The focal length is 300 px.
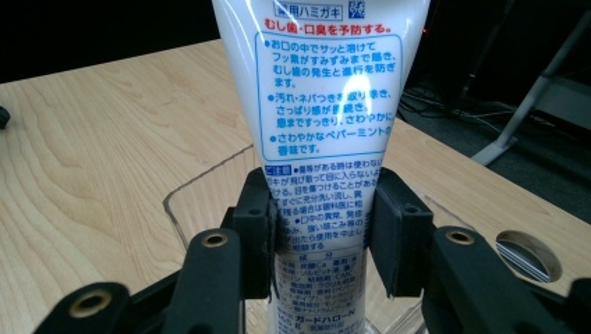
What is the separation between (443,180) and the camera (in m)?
0.316

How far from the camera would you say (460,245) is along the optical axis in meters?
0.066

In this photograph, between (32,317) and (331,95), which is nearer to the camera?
(331,95)

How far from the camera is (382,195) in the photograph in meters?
0.082

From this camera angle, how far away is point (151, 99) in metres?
0.387

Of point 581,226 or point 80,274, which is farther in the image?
point 581,226

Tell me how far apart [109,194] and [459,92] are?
1799 mm

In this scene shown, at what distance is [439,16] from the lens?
1.643 meters

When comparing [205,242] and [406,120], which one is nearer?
[205,242]

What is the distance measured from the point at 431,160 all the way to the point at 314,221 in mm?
295

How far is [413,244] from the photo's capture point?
7.3cm

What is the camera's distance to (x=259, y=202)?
7.9 cm

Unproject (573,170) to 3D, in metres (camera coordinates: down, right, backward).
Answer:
(0.012, 1.252, -1.347)

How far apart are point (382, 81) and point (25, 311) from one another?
0.842 feet

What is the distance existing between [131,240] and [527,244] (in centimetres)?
33.8

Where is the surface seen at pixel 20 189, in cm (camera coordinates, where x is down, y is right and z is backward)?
(2.0, -24.2, -26.5)

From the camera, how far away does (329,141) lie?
80mm

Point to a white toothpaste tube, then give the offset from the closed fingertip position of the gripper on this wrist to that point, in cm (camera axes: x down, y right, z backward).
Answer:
(324, 105), offset (-2.4, -0.1, 3.5)
